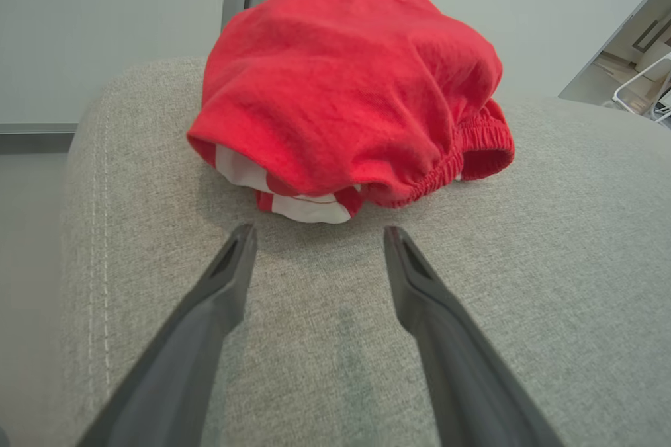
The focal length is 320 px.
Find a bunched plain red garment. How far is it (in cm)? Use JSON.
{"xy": [348, 90], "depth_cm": 11.0}
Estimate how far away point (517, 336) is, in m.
0.152
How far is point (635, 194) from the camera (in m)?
0.291
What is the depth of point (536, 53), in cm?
78.5
